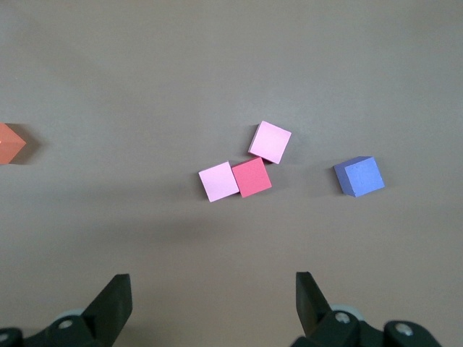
(1) As pictured, are the gripper fingers to the right or the left of the red block near [251, 176]?
Solution: Left
(2) Judging by the camera view, is the purple block near [359, 175] farther away than 20 cm from the gripper's fingertips, straight-line? True or false?
Solution: True
(3) With respect to the purple block near [359, 175], what is the relative position of the pink block near [270, 139] along the camera's left/right, up/down and forward/back axes?
Solution: 16 cm to the left; 7 cm up; 0 cm back
(4) To move away from the red block near [251, 176], should the gripper go up or down in the image?
Solution: Down
